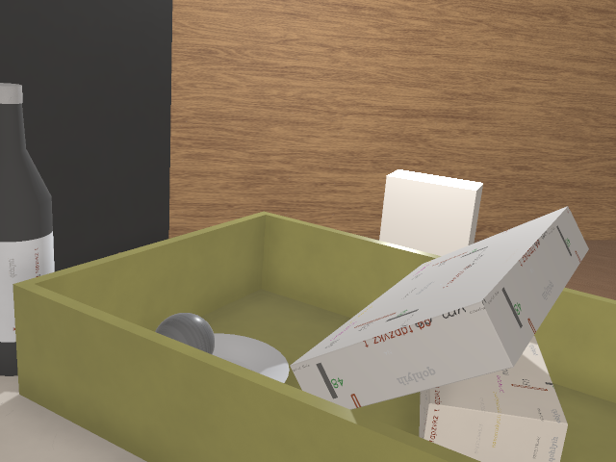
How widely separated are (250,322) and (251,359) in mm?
116

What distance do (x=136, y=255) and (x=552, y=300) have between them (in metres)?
0.455

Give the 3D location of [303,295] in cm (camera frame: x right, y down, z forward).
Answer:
(-0.6, 9.5, 93.6)

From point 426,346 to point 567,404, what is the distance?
32.5 cm

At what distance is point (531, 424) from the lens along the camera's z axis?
53.9 cm

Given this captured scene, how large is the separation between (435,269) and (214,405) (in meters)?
0.300

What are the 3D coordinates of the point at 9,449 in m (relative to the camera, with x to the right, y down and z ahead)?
(-0.264, 0.194, 0.584)

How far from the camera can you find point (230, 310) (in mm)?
894

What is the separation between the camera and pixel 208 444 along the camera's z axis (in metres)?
0.530

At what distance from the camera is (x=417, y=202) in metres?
2.392

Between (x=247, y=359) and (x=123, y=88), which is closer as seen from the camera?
(x=247, y=359)

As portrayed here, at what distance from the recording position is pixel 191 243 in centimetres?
81.9

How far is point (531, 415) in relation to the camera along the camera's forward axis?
21.34 inches

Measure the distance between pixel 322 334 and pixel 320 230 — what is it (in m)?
0.147

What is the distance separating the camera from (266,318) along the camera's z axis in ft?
2.881

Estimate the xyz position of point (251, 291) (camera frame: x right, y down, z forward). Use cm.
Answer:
(-8.3, 8.9, 95.7)

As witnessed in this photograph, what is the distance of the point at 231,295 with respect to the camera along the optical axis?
0.916 m

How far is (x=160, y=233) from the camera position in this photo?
1150 mm

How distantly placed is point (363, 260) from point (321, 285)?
0.267ft
